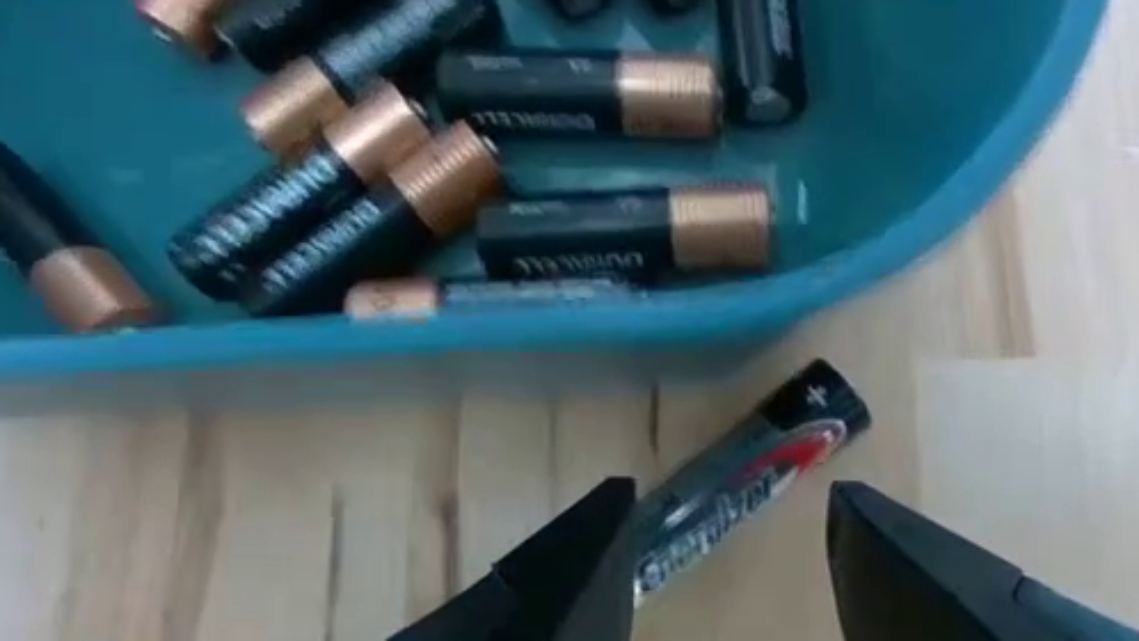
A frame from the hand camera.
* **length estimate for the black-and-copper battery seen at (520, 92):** 0.05 m
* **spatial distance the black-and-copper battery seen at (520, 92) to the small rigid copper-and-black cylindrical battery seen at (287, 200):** 0.04 m
